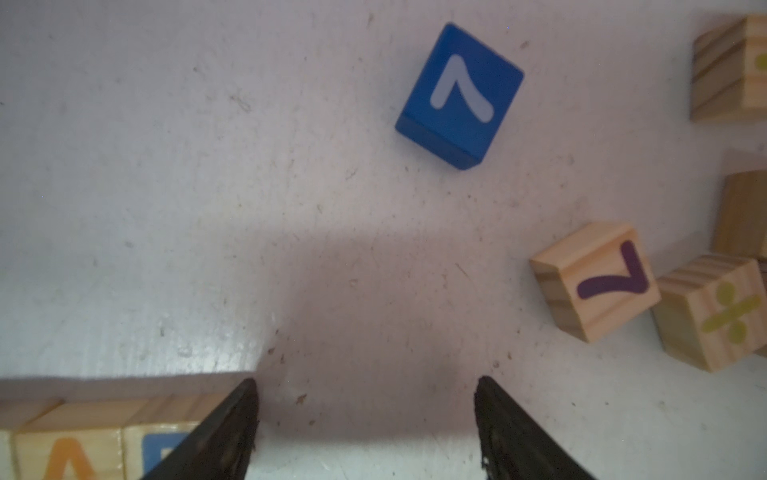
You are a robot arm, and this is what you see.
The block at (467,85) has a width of 3 centimetres.
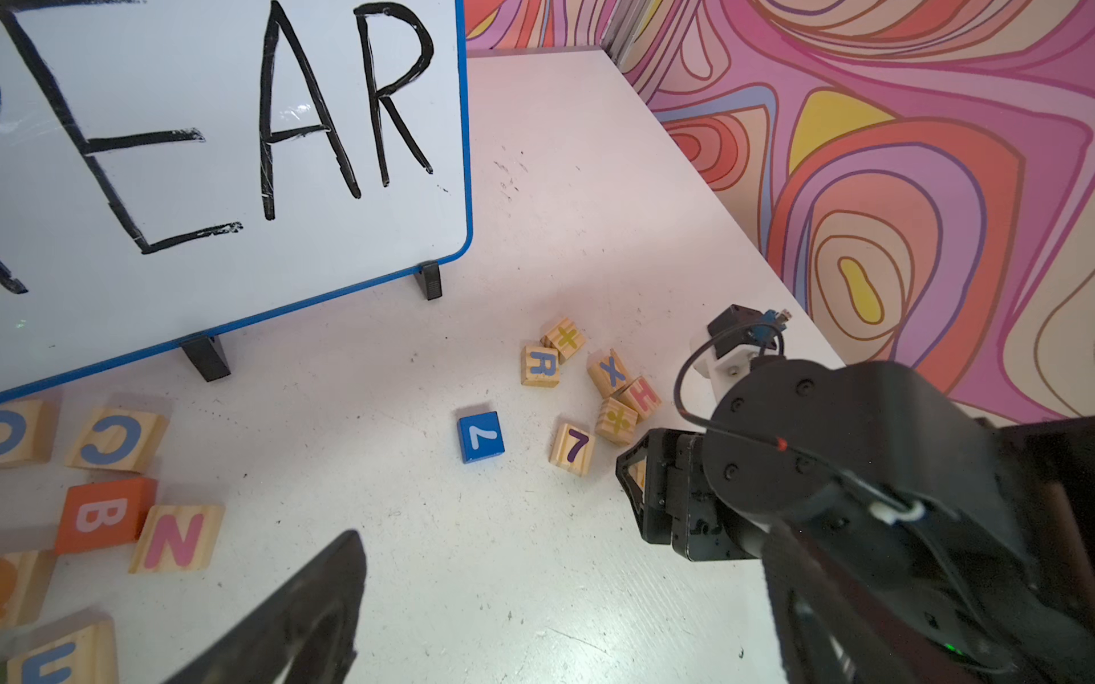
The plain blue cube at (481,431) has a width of 3 centimetres.
